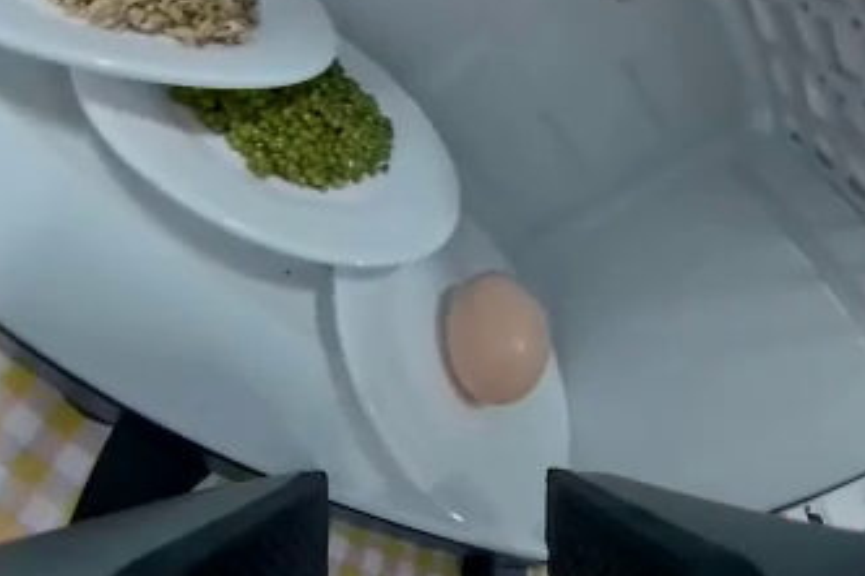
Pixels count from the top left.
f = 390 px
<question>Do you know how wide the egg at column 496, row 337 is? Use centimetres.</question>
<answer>Probably around 4.2 cm.</answer>
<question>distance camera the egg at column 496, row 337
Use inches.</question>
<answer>5.8 in from the camera.</answer>
